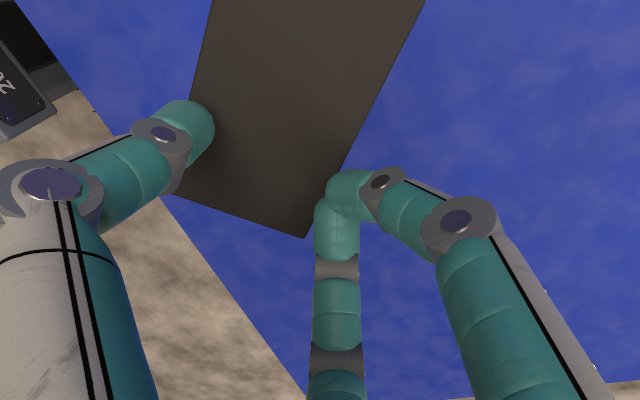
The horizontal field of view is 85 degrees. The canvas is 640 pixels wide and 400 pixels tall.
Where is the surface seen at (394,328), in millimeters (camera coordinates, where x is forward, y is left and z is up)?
(578, -124, -213)

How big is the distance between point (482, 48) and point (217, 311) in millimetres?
1921

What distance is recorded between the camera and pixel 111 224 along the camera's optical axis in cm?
7.8

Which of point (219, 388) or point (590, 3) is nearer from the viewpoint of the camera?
point (590, 3)

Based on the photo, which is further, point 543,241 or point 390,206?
point 543,241

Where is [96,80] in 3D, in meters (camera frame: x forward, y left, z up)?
(0.358, 0.229, 0.123)

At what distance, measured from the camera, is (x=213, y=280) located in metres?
1.78

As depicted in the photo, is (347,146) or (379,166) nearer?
(347,146)

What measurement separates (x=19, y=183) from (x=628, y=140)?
0.49 metres

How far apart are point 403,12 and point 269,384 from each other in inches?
104.69

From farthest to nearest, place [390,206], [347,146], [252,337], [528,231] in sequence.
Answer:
[252,337]
[528,231]
[347,146]
[390,206]

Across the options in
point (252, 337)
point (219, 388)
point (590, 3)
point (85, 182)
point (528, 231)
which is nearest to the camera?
point (85, 182)

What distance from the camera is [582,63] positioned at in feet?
1.07

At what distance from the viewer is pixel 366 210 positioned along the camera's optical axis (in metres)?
0.11

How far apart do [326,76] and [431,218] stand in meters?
0.06

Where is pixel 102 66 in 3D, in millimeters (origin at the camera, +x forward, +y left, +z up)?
(349, 218, 134)

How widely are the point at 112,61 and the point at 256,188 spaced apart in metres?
0.31

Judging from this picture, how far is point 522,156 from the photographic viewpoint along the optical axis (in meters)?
0.38

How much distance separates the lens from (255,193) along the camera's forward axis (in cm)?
13.9

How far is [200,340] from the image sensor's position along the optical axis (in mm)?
2112

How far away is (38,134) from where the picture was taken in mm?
1337

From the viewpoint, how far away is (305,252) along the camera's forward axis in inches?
19.14

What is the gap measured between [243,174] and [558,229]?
0.45 m
